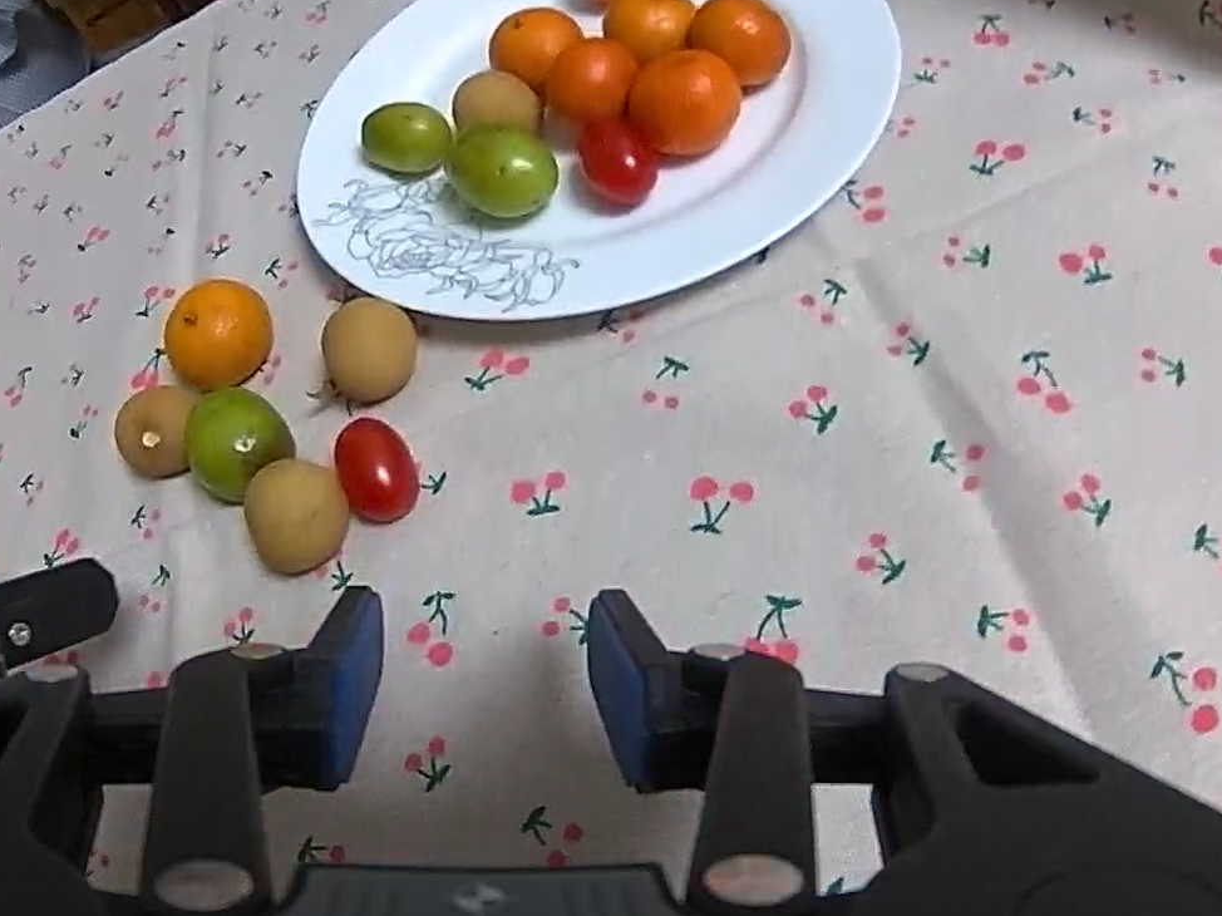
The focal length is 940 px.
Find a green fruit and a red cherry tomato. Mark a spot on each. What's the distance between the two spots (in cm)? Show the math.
Green fruit: pixel (235, 433), depth ≈ 24.4 cm
Red cherry tomato: pixel (374, 461), depth ≈ 22.9 cm
Difference across the image ≈ 4.0 cm
Depth difference = 24.4 - 22.9 = 1.5 cm
Total distance = √(difference across the image² + depth difference²) = √(4.0² + 1.5²) = 4.3 cm
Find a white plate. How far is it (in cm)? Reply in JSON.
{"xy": [415, 246], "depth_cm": 27.5}
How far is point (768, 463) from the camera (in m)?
0.20
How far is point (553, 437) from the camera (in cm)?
23.3
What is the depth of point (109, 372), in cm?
31.6
